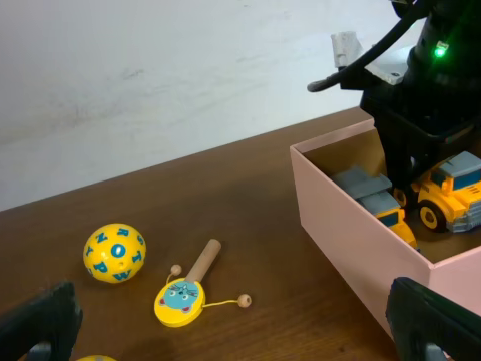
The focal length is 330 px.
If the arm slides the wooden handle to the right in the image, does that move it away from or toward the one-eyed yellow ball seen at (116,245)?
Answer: away from
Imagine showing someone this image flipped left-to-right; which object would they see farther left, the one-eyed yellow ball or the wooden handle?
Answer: the wooden handle
